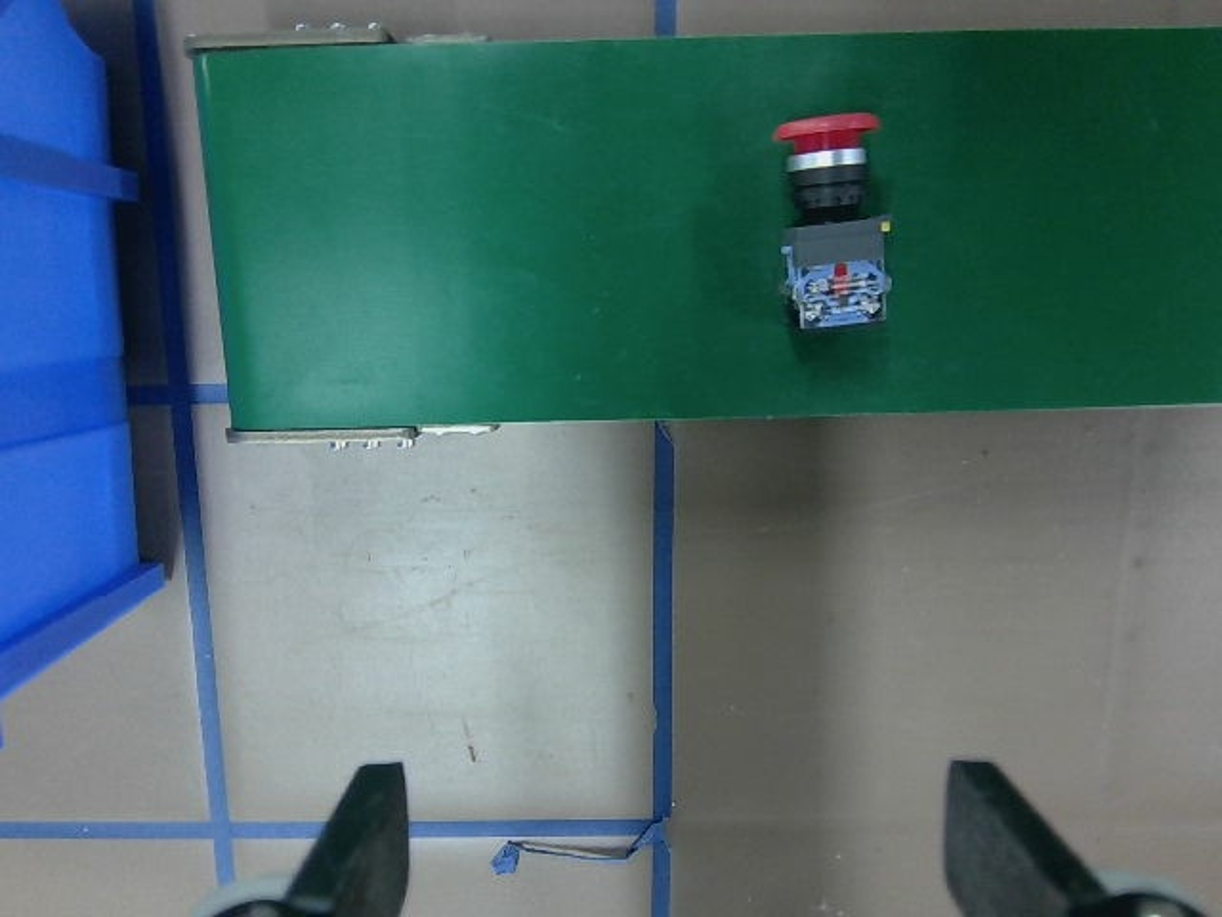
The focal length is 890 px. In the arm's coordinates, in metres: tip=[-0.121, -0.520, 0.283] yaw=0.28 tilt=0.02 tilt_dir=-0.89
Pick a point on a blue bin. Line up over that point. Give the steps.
Blue bin: pixel (73, 574)
Spot straight below the gripper: (639, 497)
Gap right in the image: about -0.252 m
Gap up in the image: about -0.017 m
Image right, in the arm's axes = (cos(yaw), sin(yaw)) = (cos(0.28), sin(0.28)) = (0.961, 0.276)
Image up, in the arm's axes = (-sin(yaw), cos(yaw)) = (-0.276, 0.961)
Move = gap right * image right + gap up * image up = -0.252 * (0.961, 0.276) + (-0.017) * (-0.276, 0.961) = (-0.237, -0.086) m
Target = tip + move = (-0.121, -0.520) + (-0.237, -0.086) = (-0.358, -0.606) m
Distance to move = sqrt((-0.237)^2 + (-0.086)^2) = 0.252 m
Already lined up (within 0.02 m)? 0.252 >= 0.02, so no
